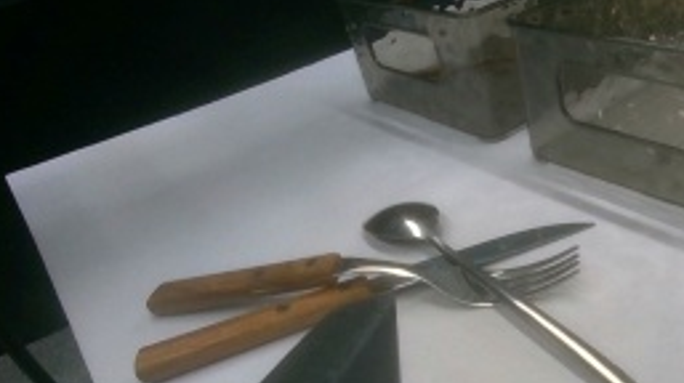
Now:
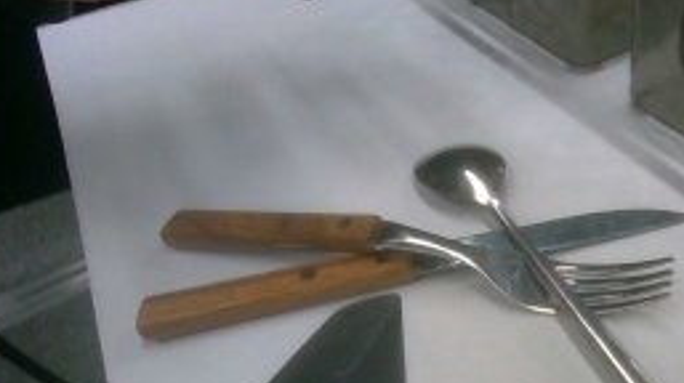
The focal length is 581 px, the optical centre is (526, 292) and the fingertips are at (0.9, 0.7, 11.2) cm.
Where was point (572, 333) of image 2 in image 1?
[509, 316]
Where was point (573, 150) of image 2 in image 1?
[492, 194]
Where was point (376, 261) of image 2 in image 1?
[340, 290]
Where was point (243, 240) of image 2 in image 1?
[222, 294]
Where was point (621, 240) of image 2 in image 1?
[539, 248]
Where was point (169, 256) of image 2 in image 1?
[156, 323]
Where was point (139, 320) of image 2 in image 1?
[137, 365]
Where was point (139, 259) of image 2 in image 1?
[128, 329]
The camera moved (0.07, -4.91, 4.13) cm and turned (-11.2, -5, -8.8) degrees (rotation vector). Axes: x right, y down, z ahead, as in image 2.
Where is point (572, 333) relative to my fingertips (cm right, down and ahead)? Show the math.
In image 1: (509, 316)
Lens distortion: small
Corrected for the turn = (509, 316) rotated by (11.2, 5, 8.8) degrees = (565, 203)
Parallax in y = 203 − 333 = -130 px
Pixels from centre = 203 − 292 = -89 px
Depth = (focal length × move down − pixels from centre × move ahead) / parallax = (581 × (-4.91) − (-89) × 4.13) / (-130) = (-2852.71 − (-367.57)) / (-130) = -2485.14 / (-130) = 19.1 cm
Right of the camera = (x − centre x) × depth / focal length = (572 − 526) × 19.1 / 581 = 1.5 cm
Down from the camera = (y − centre y) × depth / focal length = (333 − 292) × 19.1 / 581 = 1.3 cm
Offset = (right, down, depth) − fingertips = (1.5, 1.3, 19.1) − (0.9, 0.7, 11.2) = (0.6, 0.6, 7.9) cm
Is that point where the fingertips would close? no
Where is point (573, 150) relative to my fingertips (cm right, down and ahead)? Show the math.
In image 1: (492, 194)
Lens distortion: small
Corrected for the turn = (492, 194) rotated by (11.2, 5, 8.8) degrees = (568, 72)
Parallax in y = 72 − 150 = -78 px
Pixels from centre = 72 − 292 = -220 px
Depth = (focal length × move down − pixels from centre × move ahead) / parallax = (581 × (-4.91) − (-220) × 4.13) / (-78) = (-2852.71 − (-908.6)) / (-78) = -1944.11 / (-78) = 24.9 cm
Right of the camera = (x − centre x) × depth / focal length = (573 − 526) × 24.9 / 581 = 2.0 cm
Down from the camera = (y − centre y) × depth / focal length = (150 − 292) × 24.9 / 581 = -6.1 cm
Offset = (right, down, depth) − fingertips = (2.0, -6.1, 24.9) − (0.9, 0.7, 11.2) = (1.1, -6.8, 13.7) cm
Is that point where the fingertips would close? no
